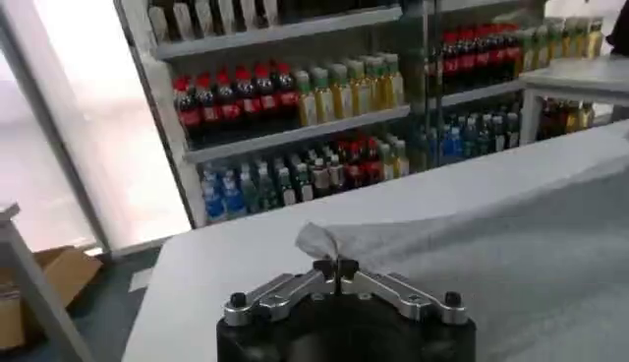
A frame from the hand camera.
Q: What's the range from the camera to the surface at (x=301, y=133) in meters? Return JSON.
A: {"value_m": 1.21}
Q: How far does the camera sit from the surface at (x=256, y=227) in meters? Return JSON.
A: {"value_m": 0.47}
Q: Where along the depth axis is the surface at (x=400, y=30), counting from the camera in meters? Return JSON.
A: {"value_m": 1.24}
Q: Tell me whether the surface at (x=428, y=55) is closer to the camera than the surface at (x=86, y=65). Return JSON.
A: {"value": true}
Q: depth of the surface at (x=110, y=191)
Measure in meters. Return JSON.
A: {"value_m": 1.71}
